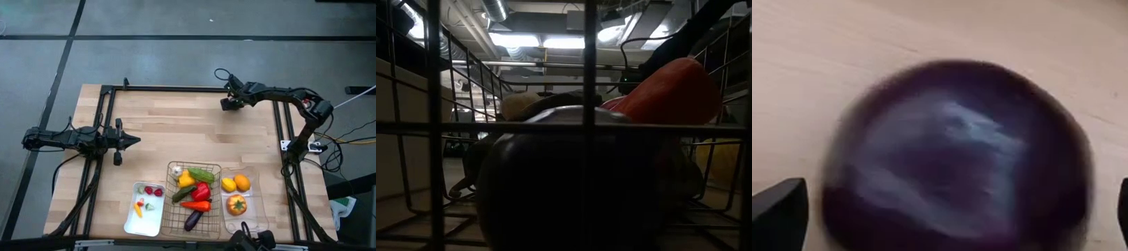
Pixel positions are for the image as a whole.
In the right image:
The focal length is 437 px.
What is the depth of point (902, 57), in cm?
14.1
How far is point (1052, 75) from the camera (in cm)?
14.1
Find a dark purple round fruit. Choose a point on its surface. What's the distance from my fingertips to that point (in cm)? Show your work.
Where the fingertips would meet: pixel (970, 201), depth ~ 10.9 cm
Dark purple round fruit: pixel (956, 188), depth ~ 8.9 cm
Ahead = object depth - fingertip depth = 8.9 - 10.9 = -2.0 cm
Right of the fingertips ~ -0.5 cm
Down from the fingertips ~ -0.6 cm
Distance = sqrt(ahead**2 + right**2 + down**2) = sqrt((-2.0)**2 + (-0.5)**2 + (-0.6)**2) = 2.1 cm
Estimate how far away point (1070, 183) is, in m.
0.10
